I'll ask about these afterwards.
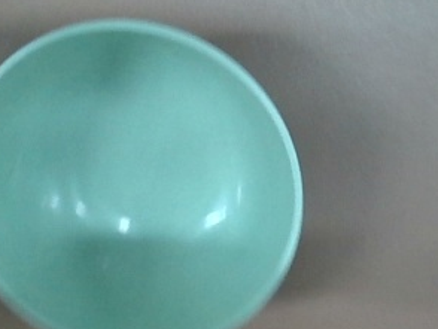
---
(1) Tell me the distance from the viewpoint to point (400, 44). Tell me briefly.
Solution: Close to 25.8 cm.
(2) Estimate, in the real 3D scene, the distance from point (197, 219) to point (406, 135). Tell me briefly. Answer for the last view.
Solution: Looks like 10.5 cm.
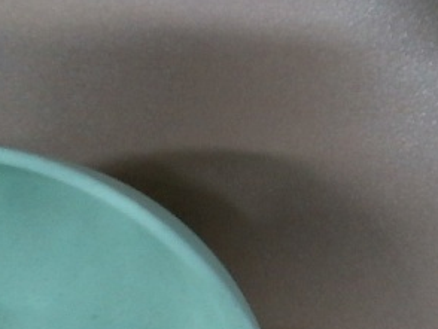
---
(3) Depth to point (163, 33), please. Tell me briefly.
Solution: About 16.0 cm.
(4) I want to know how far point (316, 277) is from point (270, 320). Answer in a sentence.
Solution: They're about 1.9 cm apart.
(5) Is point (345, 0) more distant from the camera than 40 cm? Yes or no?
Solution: No
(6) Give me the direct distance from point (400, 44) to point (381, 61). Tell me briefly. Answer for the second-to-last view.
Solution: Somewhere around 1.1 cm.
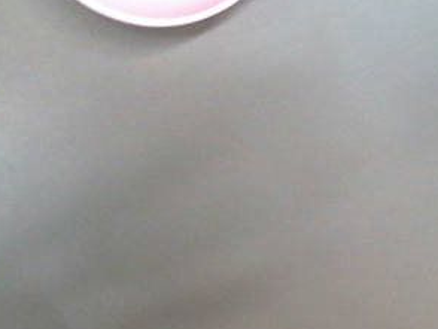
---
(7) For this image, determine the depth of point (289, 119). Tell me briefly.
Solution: 34.7 cm.
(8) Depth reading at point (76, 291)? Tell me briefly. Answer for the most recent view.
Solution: Around 38.2 cm.
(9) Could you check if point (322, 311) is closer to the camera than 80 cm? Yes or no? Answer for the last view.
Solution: Yes
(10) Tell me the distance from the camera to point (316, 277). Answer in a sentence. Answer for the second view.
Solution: It's roughly 16.3 cm from the lens.
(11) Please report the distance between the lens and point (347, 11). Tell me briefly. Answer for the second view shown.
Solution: Close to 15.2 cm.
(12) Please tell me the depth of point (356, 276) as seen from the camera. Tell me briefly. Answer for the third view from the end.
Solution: Roughly 28.3 cm from the viewpoint.
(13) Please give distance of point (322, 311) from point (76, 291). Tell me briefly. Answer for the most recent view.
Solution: 16.4 cm
